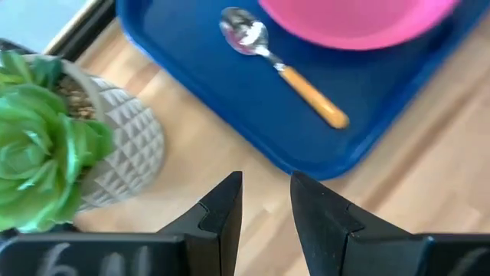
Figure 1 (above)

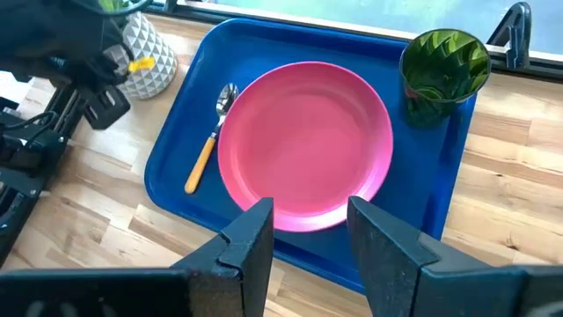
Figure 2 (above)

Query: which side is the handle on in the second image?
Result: Left
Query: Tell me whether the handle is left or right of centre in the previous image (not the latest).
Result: Right
